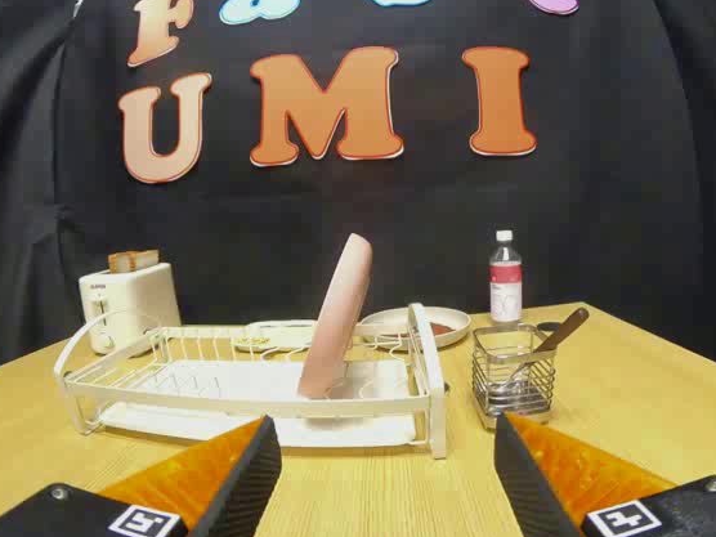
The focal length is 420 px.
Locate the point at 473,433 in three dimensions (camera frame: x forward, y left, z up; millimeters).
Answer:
(384, -113, -192)

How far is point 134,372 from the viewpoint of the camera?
1.782ft

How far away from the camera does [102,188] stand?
937mm

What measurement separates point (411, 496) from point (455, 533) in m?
0.061

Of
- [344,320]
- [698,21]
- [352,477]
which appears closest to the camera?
[352,477]

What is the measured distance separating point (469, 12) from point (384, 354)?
89.0 cm

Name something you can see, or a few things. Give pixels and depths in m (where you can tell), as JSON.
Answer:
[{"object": "small wire basket", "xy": [513, 372]}, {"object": "spoon", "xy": [559, 335]}, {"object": "white toaster", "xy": [129, 300], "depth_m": 0.633}, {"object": "pink plate", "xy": [338, 317], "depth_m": 0.391}, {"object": "shallow white dish", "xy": [456, 329]}, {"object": "clear bottle", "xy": [505, 277]}]

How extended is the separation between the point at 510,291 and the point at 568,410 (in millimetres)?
349

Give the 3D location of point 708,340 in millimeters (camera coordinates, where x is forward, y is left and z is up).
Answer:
(752, -849, -218)

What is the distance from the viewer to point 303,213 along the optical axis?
2.989 ft

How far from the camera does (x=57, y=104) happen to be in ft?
2.961

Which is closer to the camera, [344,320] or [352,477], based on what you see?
[352,477]

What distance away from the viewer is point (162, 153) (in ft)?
2.996

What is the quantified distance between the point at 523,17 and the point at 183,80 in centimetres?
85.1

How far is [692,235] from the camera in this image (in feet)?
2.566

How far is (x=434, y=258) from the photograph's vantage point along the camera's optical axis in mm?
903

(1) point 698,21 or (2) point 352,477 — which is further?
(1) point 698,21

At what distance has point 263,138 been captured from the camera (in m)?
0.888
